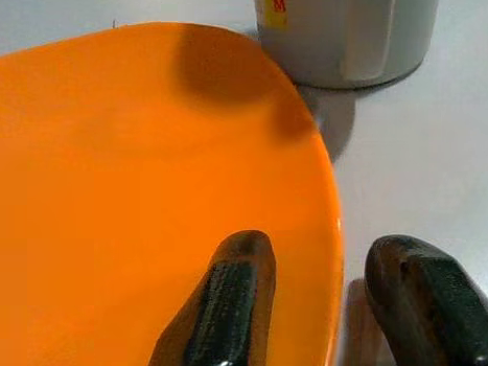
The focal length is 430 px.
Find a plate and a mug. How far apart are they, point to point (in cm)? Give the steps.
Plate: pixel (123, 147), depth ≈ 16.1 cm
Mug: pixel (386, 23), depth ≈ 12.4 cm
Difference across the image ≈ 9.7 cm
Depth difference = 16.1 - 12.4 = 3.7 cm
Distance = √(difference across the image² + depth difference²) = √(9.7² + 3.7²) = 10.4 cm
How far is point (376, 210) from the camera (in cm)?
12.9
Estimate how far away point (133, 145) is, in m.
0.161
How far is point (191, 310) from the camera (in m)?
0.070
